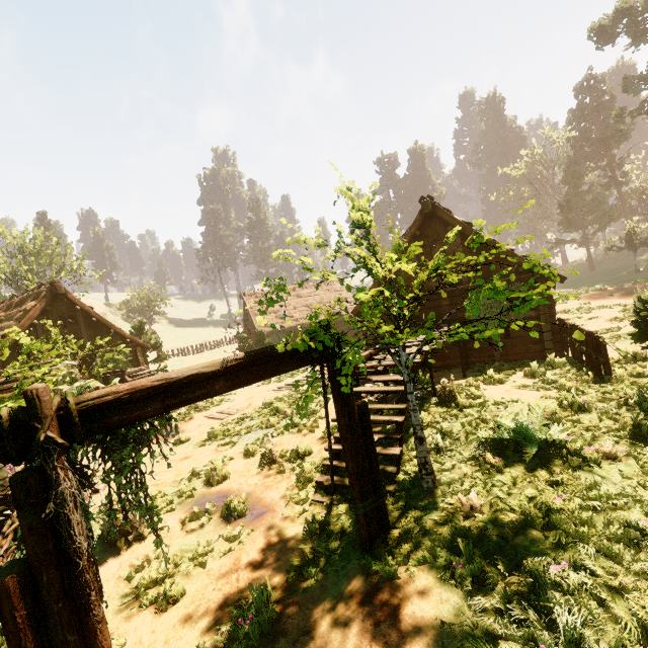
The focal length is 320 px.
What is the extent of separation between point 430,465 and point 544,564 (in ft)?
7.62

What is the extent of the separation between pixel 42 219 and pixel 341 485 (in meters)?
80.3

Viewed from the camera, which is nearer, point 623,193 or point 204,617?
point 204,617

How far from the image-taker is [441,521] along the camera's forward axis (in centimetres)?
501

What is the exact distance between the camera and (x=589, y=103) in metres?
45.1

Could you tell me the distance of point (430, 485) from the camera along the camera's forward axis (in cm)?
584

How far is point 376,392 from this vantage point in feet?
25.5

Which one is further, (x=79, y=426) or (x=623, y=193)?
(x=623, y=193)

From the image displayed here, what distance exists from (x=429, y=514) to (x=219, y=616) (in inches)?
136

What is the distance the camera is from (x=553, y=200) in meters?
55.8

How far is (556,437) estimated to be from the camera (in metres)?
5.86

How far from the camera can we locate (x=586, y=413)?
7.02m

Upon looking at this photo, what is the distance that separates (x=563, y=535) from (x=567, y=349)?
11.1 meters

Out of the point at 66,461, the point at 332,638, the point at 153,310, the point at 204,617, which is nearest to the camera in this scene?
the point at 66,461

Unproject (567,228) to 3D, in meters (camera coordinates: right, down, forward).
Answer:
(31.28, -12.29, 41.62)

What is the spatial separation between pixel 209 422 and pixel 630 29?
4622cm

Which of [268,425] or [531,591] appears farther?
[268,425]

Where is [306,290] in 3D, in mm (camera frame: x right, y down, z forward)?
(-2078, -3978, 38000)

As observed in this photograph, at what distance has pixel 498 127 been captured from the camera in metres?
73.7

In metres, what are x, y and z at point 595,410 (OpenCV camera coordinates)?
(5.93, 1.89, 7.07)

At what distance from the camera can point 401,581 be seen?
14.1ft

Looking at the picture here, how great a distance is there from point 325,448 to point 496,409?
4.30m

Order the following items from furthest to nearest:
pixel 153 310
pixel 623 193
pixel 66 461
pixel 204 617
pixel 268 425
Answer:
pixel 153 310
pixel 623 193
pixel 268 425
pixel 204 617
pixel 66 461
